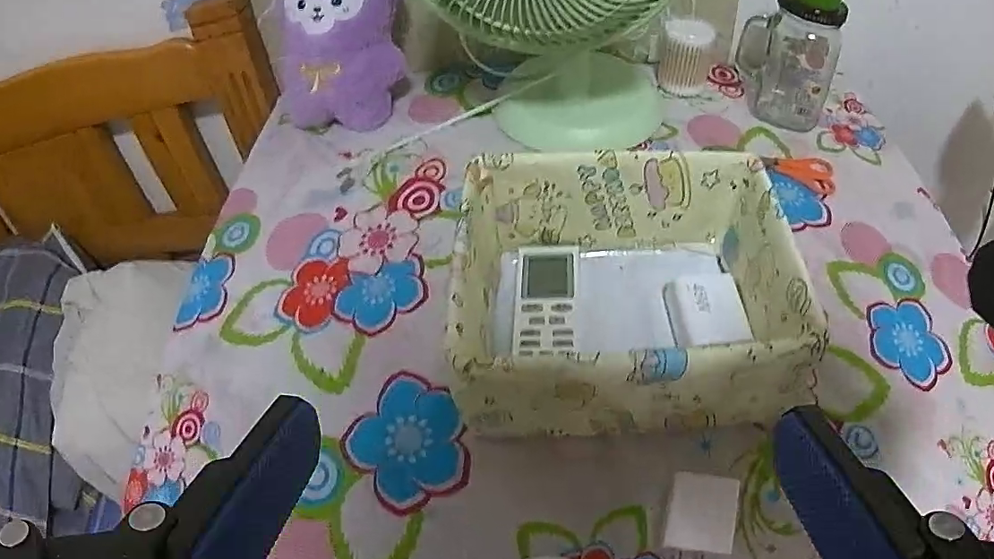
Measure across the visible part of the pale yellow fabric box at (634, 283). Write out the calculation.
True size: about 17.6 cm
Edges: (631, 151), (639, 430)
Size in the image = sqrt((639 - 631)^2 + (430 - 151)^2) = 279 px
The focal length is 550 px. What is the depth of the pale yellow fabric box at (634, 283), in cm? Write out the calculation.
Distance from the camera = focal length * true size / size in the image = 550 * 17.6 / 279 = 34.7 cm
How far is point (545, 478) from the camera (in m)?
0.308
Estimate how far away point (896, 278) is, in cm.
39.8
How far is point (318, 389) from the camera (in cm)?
34.9
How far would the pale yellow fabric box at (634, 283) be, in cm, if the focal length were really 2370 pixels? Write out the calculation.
Distance from the camera = focal length * true size / size in the image = 2370 * 17.6 / 279 = 149.5 cm
